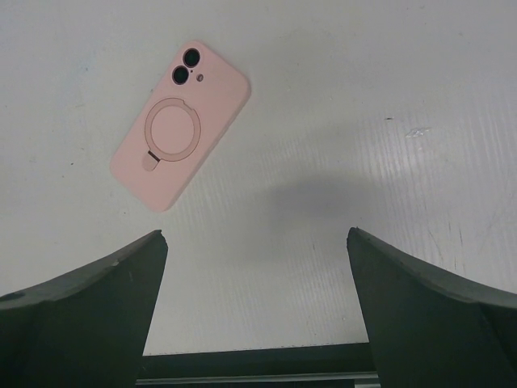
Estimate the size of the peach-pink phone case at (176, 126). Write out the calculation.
Physical span ≈ 15.1 cm
Endpoints: (130, 192), (223, 60)
Apparent span = √((223 − 130)² + (192 − 60)²) = 161 px
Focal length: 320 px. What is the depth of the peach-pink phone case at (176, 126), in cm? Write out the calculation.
Depth = focal length × physical span / apparent span = 320 × 15.1 / 161 = 30.0 cm
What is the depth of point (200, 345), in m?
0.310
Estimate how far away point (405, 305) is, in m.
0.092
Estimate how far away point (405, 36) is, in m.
0.236
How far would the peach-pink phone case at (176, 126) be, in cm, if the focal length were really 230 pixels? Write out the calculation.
Depth = focal length × physical span / apparent span = 230 × 15.1 / 161 = 21.6 cm
